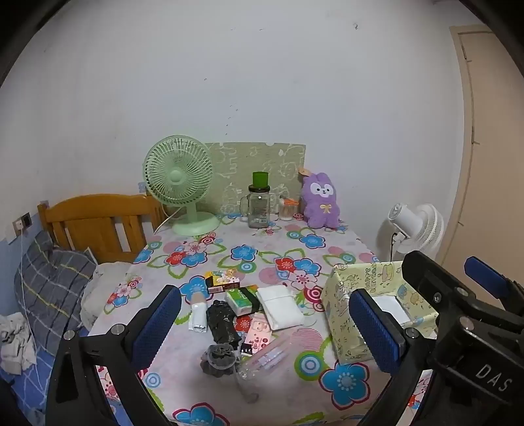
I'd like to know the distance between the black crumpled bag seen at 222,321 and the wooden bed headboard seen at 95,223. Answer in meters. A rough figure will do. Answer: Approx. 0.87 m.
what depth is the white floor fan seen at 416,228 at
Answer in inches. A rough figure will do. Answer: Approx. 28 in.
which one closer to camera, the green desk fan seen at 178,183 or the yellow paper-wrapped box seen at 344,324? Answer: The yellow paper-wrapped box.
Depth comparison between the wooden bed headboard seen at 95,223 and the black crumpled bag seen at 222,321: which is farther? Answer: The wooden bed headboard.
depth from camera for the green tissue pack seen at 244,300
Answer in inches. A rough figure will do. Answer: Approx. 14 in.
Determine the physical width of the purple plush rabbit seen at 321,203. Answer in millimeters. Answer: Approx. 126 mm.
